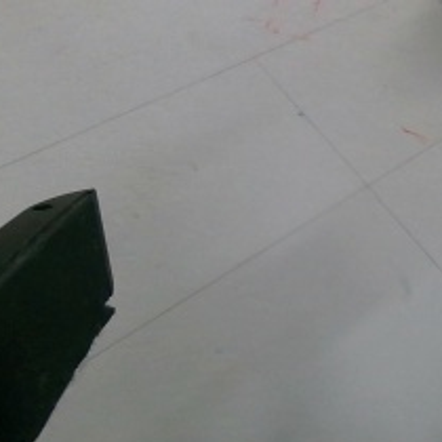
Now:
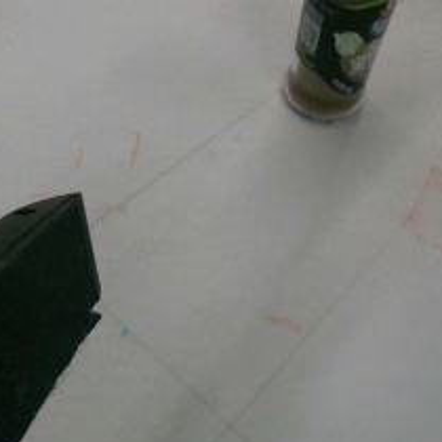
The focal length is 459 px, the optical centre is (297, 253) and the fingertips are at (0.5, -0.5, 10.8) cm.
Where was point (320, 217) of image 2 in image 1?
out of view
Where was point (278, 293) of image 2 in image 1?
[413, 116]
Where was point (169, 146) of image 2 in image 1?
[342, 4]
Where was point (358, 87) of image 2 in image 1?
out of view
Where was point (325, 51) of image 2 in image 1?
out of view
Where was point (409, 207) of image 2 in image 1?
out of view
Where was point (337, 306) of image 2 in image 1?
out of view
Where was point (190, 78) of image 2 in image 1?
out of view
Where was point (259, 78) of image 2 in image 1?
out of view
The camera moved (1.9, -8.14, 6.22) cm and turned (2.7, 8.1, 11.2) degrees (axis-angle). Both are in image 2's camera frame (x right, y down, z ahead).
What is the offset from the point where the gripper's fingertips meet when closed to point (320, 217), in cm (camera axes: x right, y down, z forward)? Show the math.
Same point in image 1: out of view, so can't triangulate
Depth by eye ≈ 19.9 cm
Right of the camera = (x - centre x) × depth / focal length = (320 - 297) × 19.9 / 459 = 1.0 cm
Down from the camera = (y - centre y) × depth / focal length = (217 - 253) × 19.9 / 459 = -1.6 cm
Offset = (right, down, depth) - fingertips = (1.0, -1.6, 19.9) - (0.5, -0.5, 10.8) = (0.5, -1.1, 9.1) cm
Between the fingers? no
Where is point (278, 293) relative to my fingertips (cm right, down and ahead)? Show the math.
Same point in image 1: (413, 116)
Lens distortion: small
Without the rotation = (413, 116) rotated by (-2.7, -8.1, -11.2) degrees = (320, 129)
Shift in y = 129 - 293 = -164 px
Pixels from centre = 129 - 253 = -124 px
Depth = (focal length × move down - pixels from centre × move ahead) / shift = (459 × (-8.14) - (-124) × 6.22) / (-164) = (-3736.26 - (-771.28)) / (-164) = -2964.98 / (-164) = 18.1 cm
Right of the camera = (x - centre x) × depth / focal length = (278 - 297) × 18.1 / 459 = -0.7 cm
Down from the camera = (y - centre y) × depth / focal length = (293 - 253) × 18.1 / 459 = 1.6 cm
Offset = (right, down, depth) - fingertips = (-0.7, 1.6, 18.1) - (0.5, -0.5, 10.8) = (-1.2, 2.1, 7.3) cm
Between the fingers? no
